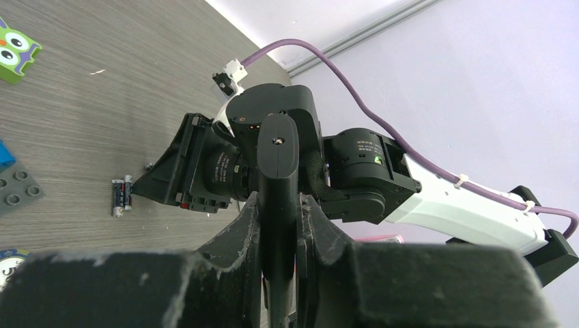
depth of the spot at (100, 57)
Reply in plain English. Estimated at 376 mm.
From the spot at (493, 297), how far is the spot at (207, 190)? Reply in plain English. It's about 300 mm.
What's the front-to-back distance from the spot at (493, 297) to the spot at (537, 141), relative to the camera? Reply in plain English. 687 mm.
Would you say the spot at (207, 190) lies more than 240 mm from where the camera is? Yes
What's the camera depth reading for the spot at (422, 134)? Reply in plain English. Roughly 844 mm.
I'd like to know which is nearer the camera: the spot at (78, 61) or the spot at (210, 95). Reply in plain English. The spot at (78, 61) sits closer.
